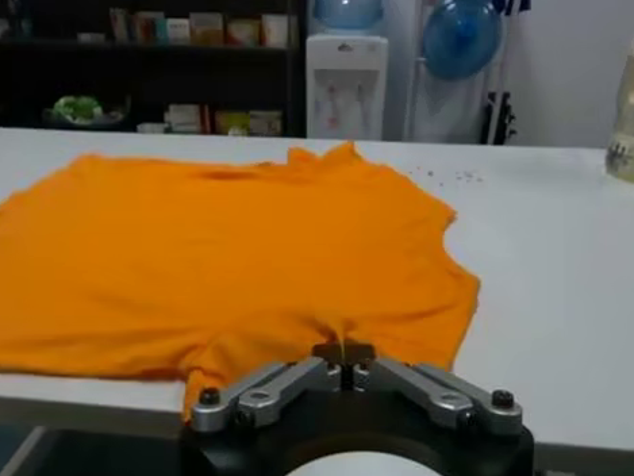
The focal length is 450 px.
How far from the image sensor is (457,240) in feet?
1.577

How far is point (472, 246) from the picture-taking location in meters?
0.469

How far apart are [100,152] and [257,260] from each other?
17.66 inches

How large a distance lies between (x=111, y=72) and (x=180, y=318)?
6.954ft

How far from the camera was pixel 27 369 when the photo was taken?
305mm

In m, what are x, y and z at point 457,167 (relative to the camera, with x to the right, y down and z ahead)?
(0.214, -0.108, 0.678)

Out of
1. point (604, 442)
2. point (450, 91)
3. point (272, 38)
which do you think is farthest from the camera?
point (450, 91)

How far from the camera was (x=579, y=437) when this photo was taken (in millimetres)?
266

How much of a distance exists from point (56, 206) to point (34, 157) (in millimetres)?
230

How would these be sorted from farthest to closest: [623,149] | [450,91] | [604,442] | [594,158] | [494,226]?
[450,91] → [594,158] → [623,149] → [494,226] → [604,442]

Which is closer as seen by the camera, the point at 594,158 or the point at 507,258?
the point at 507,258

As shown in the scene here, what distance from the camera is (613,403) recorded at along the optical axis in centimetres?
28.8

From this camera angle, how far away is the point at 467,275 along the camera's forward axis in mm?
410

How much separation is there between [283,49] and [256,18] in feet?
1.043

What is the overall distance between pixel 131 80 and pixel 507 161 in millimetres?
1929

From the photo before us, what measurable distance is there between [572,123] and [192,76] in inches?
68.20

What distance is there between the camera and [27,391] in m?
0.292

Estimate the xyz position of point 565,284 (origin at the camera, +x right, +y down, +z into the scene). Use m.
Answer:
(0.231, 0.043, 0.409)

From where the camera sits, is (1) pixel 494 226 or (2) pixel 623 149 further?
(2) pixel 623 149

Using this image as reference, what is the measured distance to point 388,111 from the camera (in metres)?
2.044

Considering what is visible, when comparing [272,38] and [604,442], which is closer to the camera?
[604,442]

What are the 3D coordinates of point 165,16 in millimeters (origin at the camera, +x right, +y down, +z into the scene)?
(-655, -953, 1936)

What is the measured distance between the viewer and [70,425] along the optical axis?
290 millimetres
